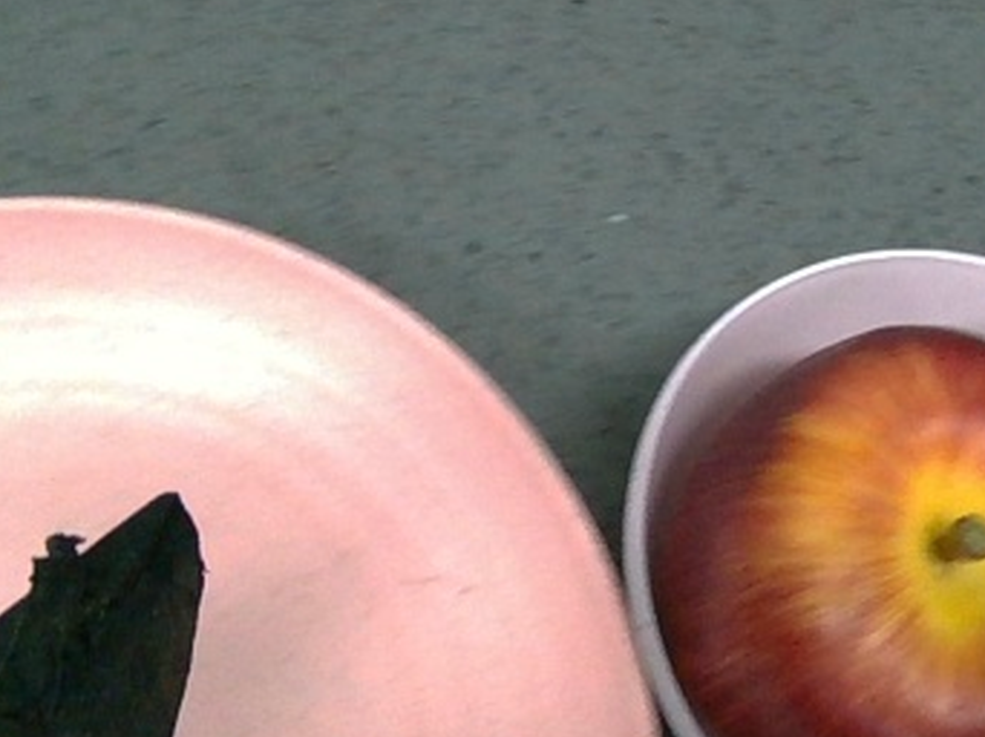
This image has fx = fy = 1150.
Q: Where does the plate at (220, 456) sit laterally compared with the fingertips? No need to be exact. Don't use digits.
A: Left eight centimetres
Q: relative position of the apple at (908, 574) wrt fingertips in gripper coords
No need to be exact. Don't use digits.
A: Right four centimetres, down five centimetres, forward five centimetres
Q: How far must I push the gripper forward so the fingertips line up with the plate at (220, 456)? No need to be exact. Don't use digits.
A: Ten centimetres
